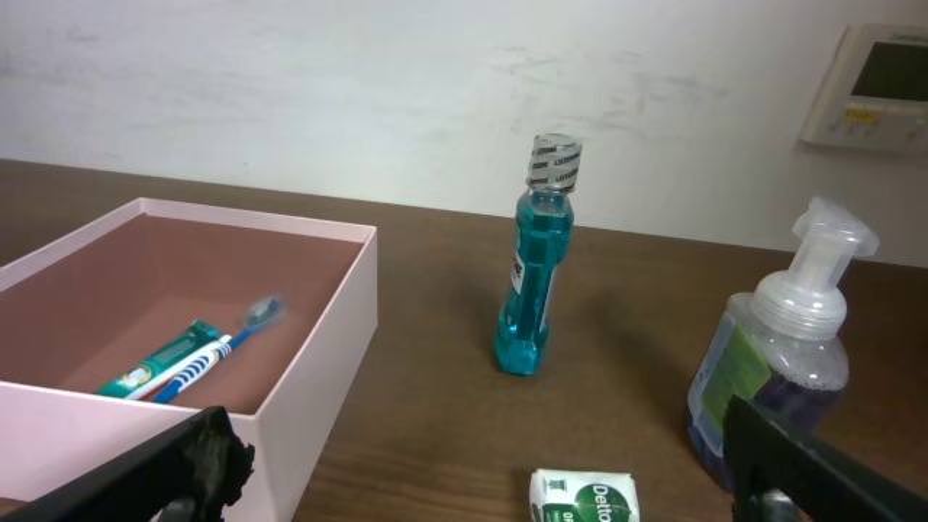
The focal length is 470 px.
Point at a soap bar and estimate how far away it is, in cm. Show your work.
Position in the image: (572, 495)
Edges: (529, 495), (635, 495)
Apparent size = 635 - 529 = 106 px
True size: about 5.4 cm
Depth = focal length * true size / apparent size = 470 * 5.4 / 106 = 23.9 cm
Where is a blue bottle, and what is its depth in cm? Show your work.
Position in the image: (543, 209)
Edges: (515, 250), (562, 258)
Apparent size = sqrt((562 - 515)^2 + (258 - 250)^2) = 48 px
True size: about 3.2 cm
Depth = focal length * true size / apparent size = 470 * 3.2 / 48 = 31.3 cm
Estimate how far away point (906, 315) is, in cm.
49.3
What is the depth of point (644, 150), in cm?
56.9
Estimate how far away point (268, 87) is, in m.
0.581
